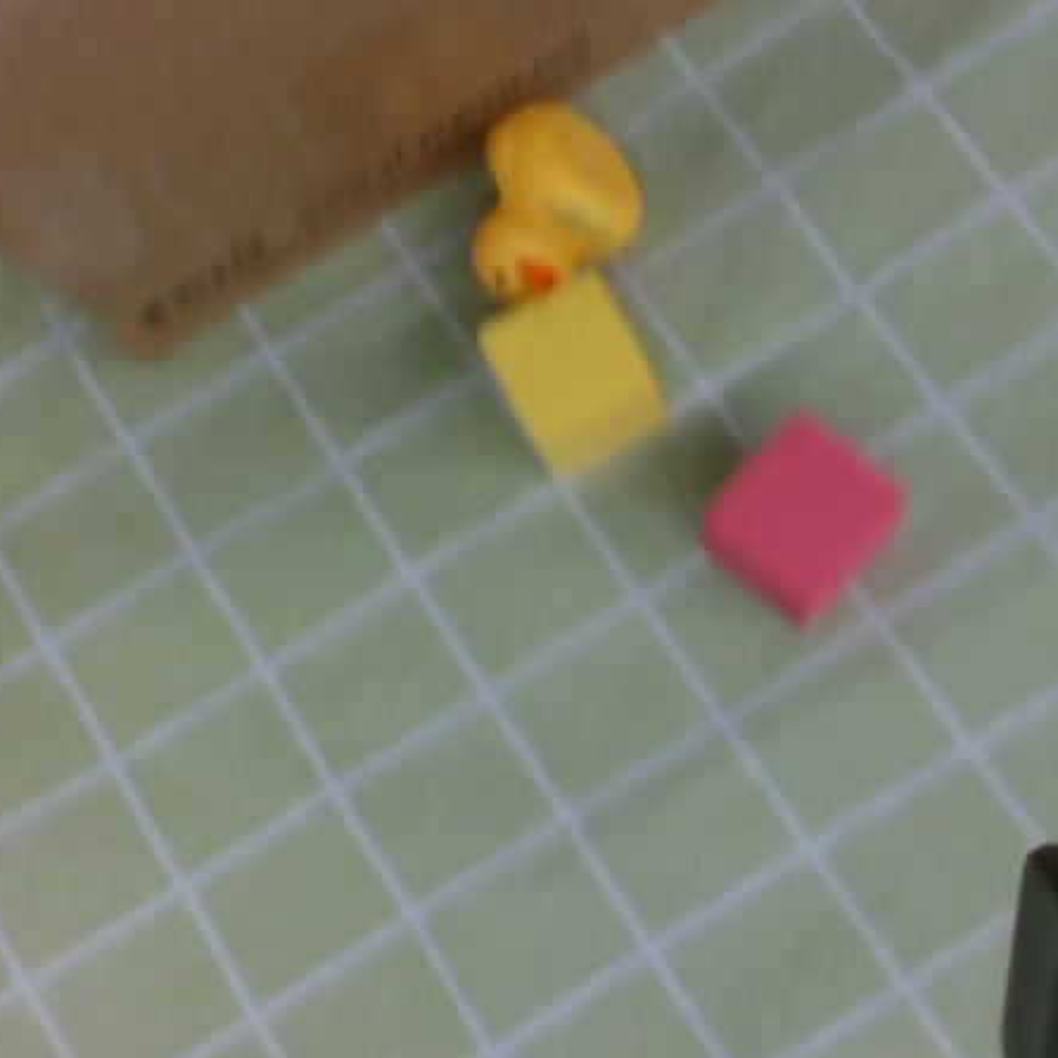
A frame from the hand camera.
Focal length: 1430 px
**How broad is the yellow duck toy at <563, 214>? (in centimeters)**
4.3

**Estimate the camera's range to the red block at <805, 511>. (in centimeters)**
36.1

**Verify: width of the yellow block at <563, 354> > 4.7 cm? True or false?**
false

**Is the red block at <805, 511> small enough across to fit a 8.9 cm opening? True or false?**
true

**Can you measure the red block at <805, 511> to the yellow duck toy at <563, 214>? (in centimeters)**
10.3

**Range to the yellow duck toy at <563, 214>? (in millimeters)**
383

